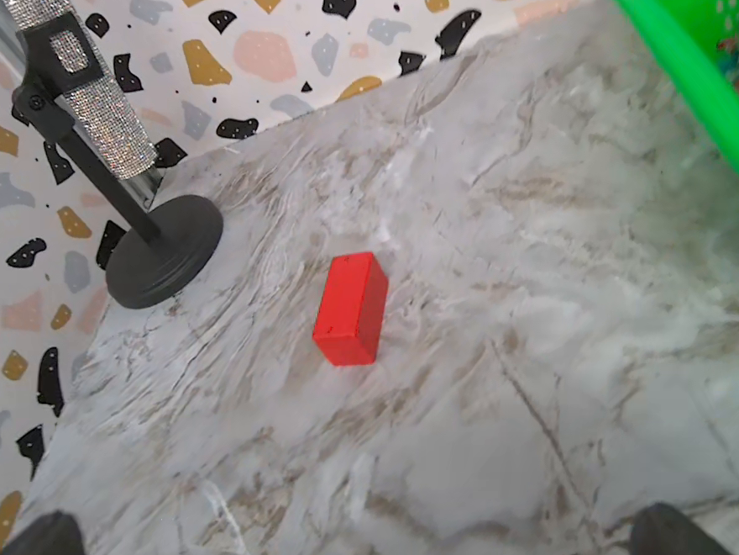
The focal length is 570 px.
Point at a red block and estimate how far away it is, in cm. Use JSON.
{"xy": [357, 282], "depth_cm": 33.2}
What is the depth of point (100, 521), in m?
0.326
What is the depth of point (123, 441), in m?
0.362
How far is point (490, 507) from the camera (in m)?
0.247
